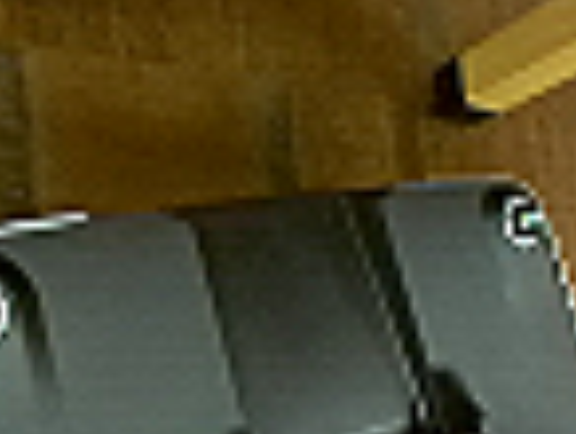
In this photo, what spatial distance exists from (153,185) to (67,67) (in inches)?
6.11

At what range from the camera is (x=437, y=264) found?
68.7cm

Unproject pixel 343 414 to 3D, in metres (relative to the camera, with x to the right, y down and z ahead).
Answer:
(0.049, 0.174, 0.623)

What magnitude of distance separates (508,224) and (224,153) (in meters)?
0.371

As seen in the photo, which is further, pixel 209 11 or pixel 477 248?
pixel 209 11

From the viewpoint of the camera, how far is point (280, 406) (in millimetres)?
609

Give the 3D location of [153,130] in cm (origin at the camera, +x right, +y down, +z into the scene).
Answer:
(-15.1, -10.0, 89.0)

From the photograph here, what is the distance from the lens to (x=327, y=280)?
0.664 meters

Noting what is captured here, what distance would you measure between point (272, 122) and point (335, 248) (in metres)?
0.323

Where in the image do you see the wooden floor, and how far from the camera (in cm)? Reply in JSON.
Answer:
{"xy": [209, 74], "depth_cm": 93.8}

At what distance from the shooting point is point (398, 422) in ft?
2.083

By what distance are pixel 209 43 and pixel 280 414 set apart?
52.0 centimetres

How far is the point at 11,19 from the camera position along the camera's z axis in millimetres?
844

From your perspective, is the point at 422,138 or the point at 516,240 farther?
the point at 422,138

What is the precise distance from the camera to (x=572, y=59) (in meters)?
0.911

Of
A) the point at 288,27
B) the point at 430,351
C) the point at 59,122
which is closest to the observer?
the point at 430,351

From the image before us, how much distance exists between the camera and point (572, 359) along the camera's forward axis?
72.8 centimetres

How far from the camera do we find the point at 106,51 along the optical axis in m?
0.886
